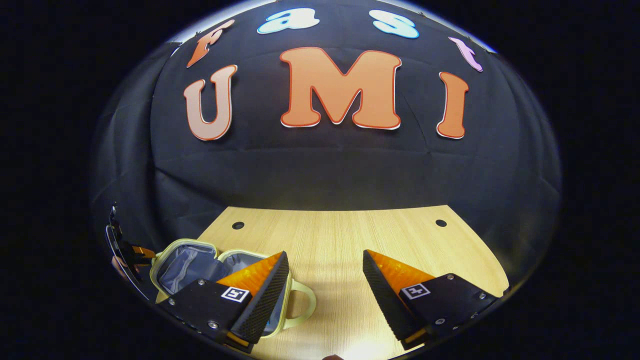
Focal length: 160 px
- How far is the spot at pixel [406, 274] from me, looking through this camera in cm? Return JSON.
- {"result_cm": 9.0}
- What's the camera depth reading for the spot at pixel [347, 292] in cm? Return JSON.
- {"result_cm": 32.2}
- Tell me how far it is between the spot at pixel [347, 292] and the wooden table seen at [350, 239]. Answer in cm. Return JSON.
- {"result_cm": 21.3}
- Determine whether the wooden table seen at [350, 239] is positioned at a distance of less than 40 cm from the camera. Return JSON.
- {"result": false}
- Order the spot at pixel [398, 196] and the spot at pixel [432, 242] by distance to the camera: which is closest? Return JSON.
- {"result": "spot at pixel [432, 242]"}
- Distance between the spot at pixel [406, 274] and the spot at pixel [361, 172] please
Answer in cm. Return JSON.
- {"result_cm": 47.4}
- how far the spot at pixel [398, 196] from the spot at pixel [393, 178]
Answer in cm. Return JSON.
- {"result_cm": 10.1}
- please estimate depth for the spot at pixel [361, 172]
Answer in cm. Return JSON.
- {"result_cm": 54.2}
